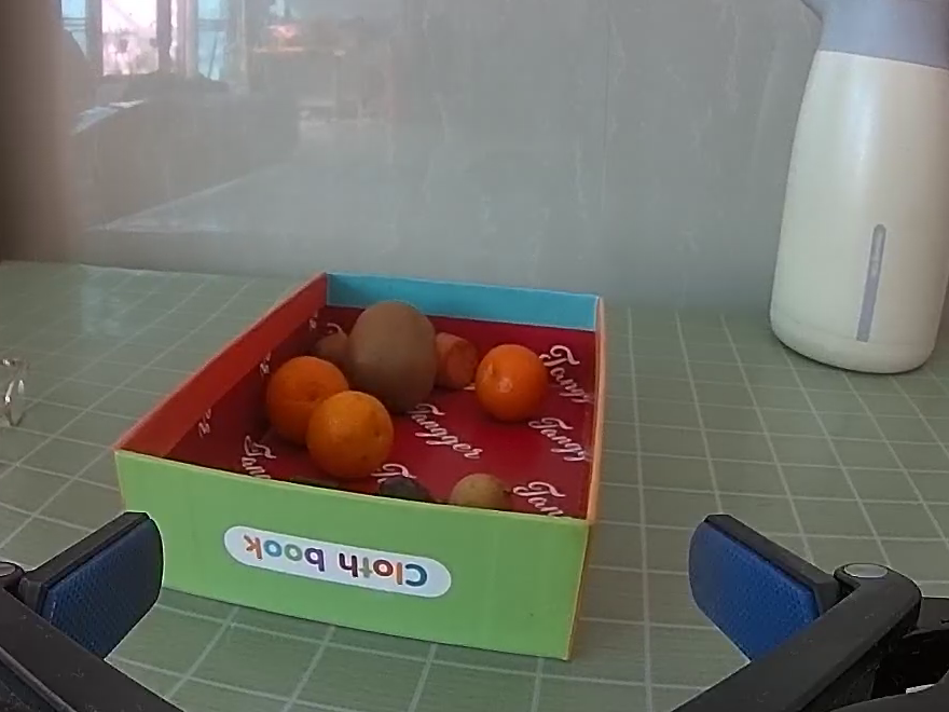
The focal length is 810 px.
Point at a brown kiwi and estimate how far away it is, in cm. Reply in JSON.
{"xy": [393, 352], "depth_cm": 40.9}
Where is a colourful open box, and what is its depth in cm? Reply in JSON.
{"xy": [360, 559], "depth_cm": 25.1}
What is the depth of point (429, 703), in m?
0.232
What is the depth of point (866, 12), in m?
0.433
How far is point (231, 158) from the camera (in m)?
0.680
